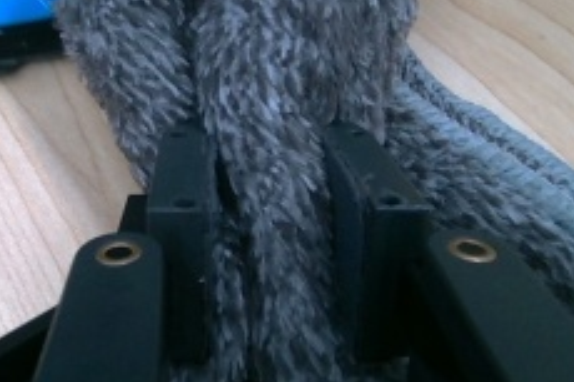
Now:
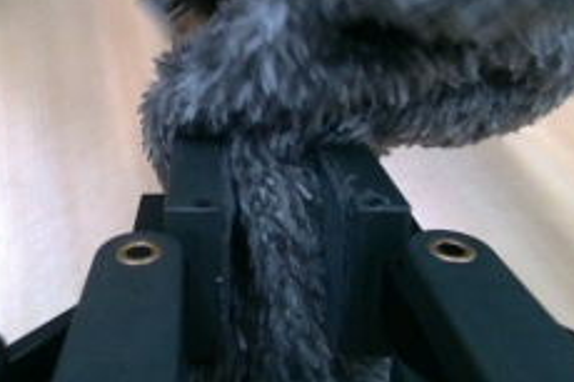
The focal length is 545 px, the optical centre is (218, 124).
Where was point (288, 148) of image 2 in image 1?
moved
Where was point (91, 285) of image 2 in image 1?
on the gripper
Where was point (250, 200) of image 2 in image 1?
moved
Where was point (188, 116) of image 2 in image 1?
moved
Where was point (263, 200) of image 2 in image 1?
moved
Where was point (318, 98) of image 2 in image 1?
moved
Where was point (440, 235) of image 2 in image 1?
on the gripper
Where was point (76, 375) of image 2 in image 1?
on the gripper
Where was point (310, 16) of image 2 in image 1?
moved
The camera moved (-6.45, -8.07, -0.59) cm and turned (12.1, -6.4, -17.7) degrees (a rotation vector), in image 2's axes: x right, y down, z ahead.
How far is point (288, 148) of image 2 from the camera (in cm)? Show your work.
Same point in image 1: it moved, so can't triangulate
Depth ≈ 9.0 cm
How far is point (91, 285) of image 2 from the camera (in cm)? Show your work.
Same point in image 1: it moves with the camera, so can't triangulate
Depth ≈ 6.2 cm
